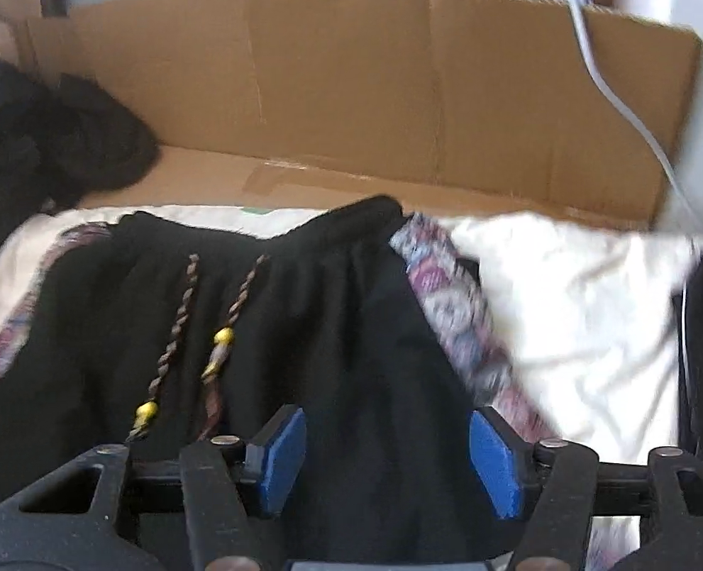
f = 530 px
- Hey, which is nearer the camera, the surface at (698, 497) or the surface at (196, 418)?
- The surface at (698, 497)
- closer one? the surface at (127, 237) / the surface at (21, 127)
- The surface at (127, 237)
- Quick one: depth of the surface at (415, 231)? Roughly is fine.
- ~425 millimetres
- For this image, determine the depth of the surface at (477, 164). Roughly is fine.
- ~514 millimetres
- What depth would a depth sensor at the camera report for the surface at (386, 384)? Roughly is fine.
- ~363 millimetres
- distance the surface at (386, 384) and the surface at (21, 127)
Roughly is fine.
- ~610 millimetres
